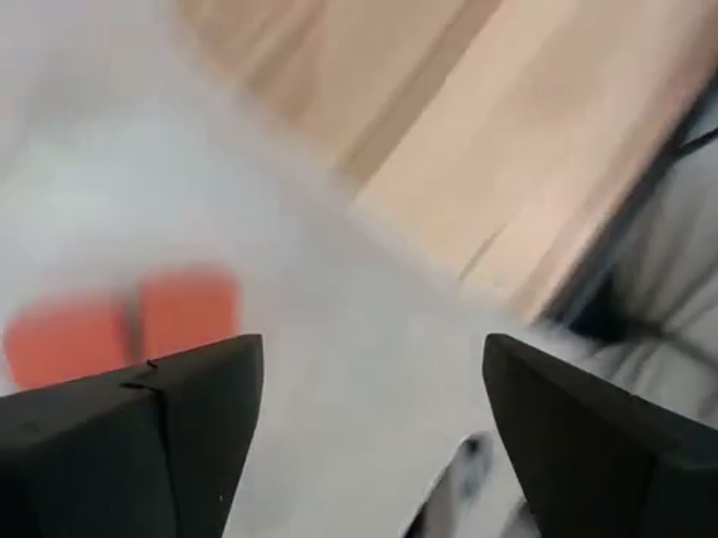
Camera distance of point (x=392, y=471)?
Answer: 0.251 metres
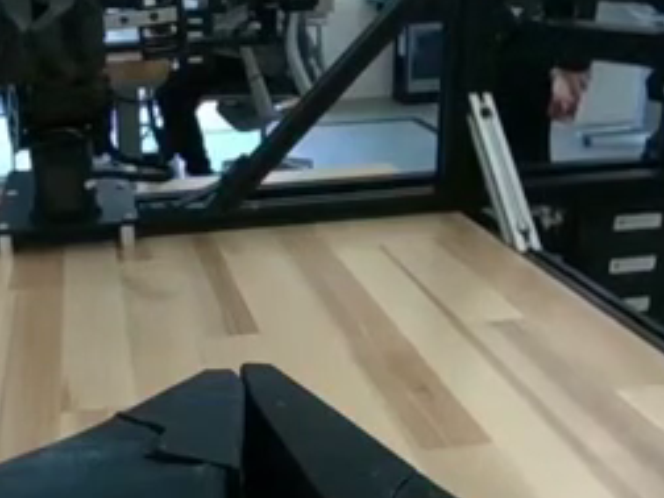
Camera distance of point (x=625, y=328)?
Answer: 0.603 metres
